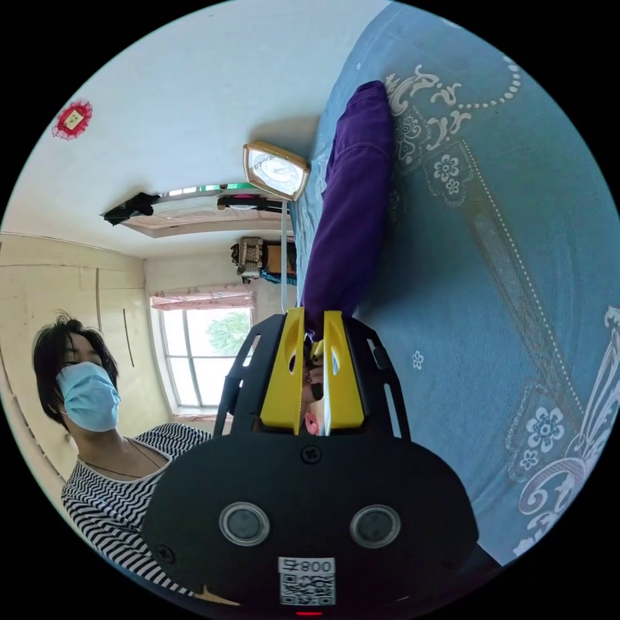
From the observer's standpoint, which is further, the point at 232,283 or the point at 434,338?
the point at 232,283

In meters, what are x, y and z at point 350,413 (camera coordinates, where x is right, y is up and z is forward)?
(0.014, -0.037, 0.063)

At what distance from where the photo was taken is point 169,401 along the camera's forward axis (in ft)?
12.401

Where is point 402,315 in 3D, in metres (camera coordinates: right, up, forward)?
(0.153, 0.001, 0.291)

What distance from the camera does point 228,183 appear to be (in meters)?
1.214

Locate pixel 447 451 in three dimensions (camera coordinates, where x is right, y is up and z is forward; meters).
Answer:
(0.189, -0.190, 0.170)

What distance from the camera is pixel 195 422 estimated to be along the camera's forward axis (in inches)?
151.22

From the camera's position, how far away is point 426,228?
0.215 metres

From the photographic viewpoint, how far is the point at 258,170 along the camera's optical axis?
1.005m

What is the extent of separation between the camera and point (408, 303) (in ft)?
0.896

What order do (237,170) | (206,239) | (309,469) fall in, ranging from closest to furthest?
(309,469) → (237,170) → (206,239)

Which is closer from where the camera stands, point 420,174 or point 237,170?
point 420,174

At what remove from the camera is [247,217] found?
7.441ft

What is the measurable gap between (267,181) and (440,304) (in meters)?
1.462

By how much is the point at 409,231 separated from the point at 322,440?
11.98 inches

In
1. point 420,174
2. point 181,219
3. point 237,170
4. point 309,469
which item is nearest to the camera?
point 309,469

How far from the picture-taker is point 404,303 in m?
0.284

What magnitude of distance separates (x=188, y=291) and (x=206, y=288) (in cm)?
44.6

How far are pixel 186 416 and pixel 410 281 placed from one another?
5765 mm

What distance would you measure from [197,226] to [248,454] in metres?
3.169

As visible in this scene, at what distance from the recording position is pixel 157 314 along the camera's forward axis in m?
3.572

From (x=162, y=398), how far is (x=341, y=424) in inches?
229.87

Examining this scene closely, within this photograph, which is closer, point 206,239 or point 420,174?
point 420,174
